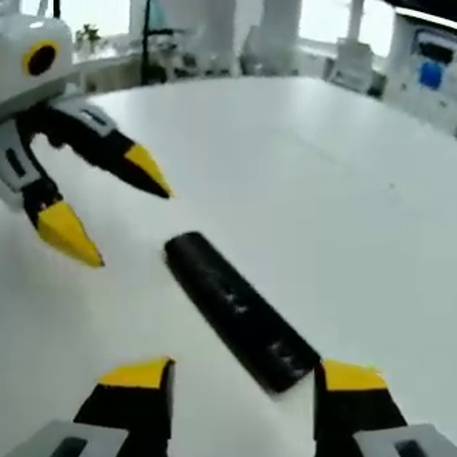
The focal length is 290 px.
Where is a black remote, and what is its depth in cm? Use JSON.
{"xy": [272, 352], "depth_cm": 16.5}
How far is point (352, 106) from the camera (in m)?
0.726
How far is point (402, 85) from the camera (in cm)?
213.1
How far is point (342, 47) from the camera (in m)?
2.494
